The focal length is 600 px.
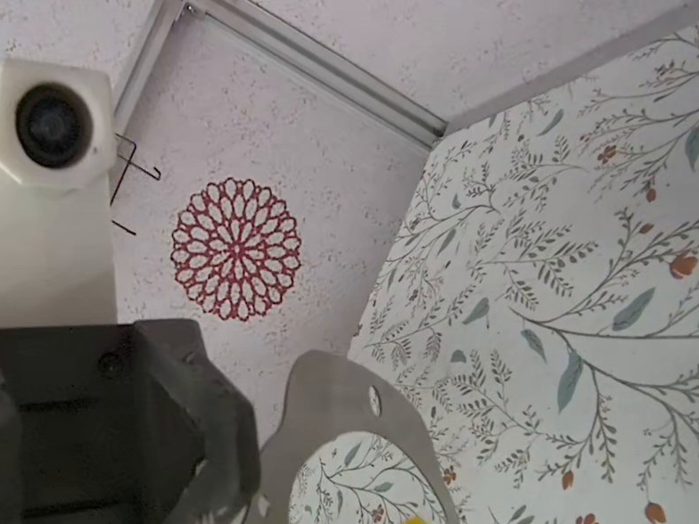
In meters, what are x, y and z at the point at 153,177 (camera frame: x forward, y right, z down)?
(0.713, -0.243, -0.098)

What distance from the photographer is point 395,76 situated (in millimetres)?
778

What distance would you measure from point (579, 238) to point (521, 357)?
9.0cm

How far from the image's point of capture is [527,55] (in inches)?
25.84

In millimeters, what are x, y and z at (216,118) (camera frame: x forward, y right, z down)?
(749, -172, -168)

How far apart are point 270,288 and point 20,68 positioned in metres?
0.619

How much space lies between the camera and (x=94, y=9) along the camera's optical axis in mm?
692

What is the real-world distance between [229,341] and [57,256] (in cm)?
59.2

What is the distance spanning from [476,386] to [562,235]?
12.3cm

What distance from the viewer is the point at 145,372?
15.7 centimetres

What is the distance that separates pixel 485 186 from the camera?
24.76 inches

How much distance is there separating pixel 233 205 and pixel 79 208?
1.942ft

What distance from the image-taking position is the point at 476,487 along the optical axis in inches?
17.43

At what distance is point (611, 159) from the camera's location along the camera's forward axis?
49.1 centimetres

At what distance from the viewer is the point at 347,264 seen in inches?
31.95

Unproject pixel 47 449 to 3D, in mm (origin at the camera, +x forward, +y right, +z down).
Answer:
(147, -82, 48)

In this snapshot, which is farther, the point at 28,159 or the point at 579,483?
the point at 579,483

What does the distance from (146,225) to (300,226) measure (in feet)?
0.651

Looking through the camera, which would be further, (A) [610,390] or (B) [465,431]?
(B) [465,431]

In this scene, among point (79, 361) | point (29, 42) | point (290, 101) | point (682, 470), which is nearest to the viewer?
point (79, 361)

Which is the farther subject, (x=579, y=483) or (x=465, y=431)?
(x=465, y=431)

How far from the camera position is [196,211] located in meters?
0.735

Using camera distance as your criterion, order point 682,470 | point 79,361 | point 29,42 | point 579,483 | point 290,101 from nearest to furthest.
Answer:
point 79,361, point 682,470, point 579,483, point 29,42, point 290,101
